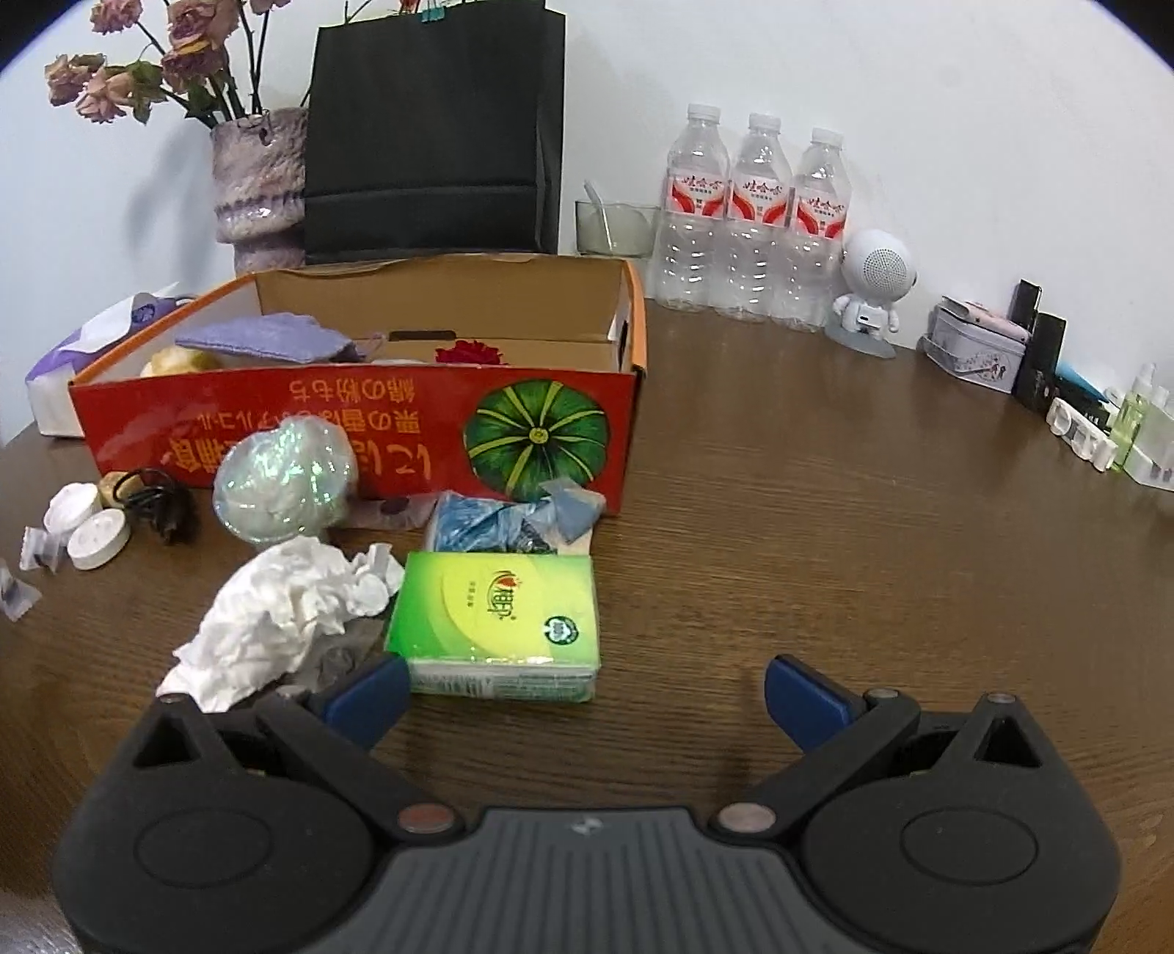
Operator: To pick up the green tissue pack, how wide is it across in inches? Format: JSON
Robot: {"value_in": 2.7}
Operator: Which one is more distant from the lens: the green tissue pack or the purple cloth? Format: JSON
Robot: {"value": "purple cloth"}
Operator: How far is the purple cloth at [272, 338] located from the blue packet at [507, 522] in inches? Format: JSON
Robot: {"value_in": 7.9}
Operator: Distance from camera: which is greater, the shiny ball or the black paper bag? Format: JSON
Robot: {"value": "black paper bag"}
